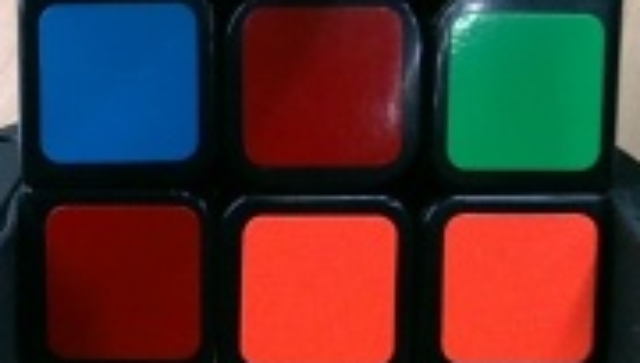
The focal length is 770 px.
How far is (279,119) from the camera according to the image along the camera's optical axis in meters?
0.082

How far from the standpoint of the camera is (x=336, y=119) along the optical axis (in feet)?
0.272

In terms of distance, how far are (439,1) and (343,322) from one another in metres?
0.036

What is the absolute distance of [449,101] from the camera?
0.084 meters

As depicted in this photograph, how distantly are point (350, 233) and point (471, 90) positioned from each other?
0.064ft

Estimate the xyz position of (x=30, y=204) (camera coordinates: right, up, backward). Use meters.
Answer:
(-0.031, -0.003, -0.080)

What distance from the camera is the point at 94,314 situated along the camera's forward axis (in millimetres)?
82

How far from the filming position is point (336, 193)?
3.33 inches

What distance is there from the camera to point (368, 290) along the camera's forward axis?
85 mm

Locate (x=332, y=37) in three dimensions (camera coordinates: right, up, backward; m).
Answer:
(0.001, 0.015, -0.081)

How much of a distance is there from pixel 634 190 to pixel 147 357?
0.057 metres

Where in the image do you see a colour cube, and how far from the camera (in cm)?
(321, 90), 8.2 cm

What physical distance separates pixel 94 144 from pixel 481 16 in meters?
0.043

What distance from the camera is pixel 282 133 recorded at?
3.25 inches

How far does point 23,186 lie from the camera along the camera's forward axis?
8.1cm
